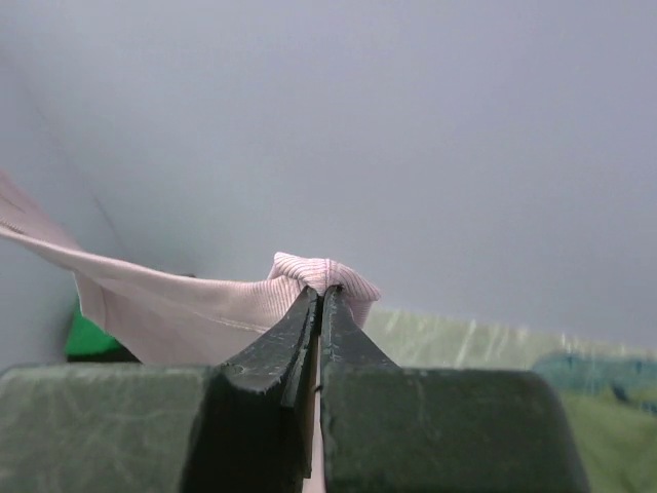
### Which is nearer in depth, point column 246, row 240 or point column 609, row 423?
point column 609, row 423

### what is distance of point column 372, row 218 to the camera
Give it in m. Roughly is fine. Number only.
0.71

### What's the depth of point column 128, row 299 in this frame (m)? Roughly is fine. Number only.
0.22

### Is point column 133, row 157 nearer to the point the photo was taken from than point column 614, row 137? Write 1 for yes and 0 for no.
0

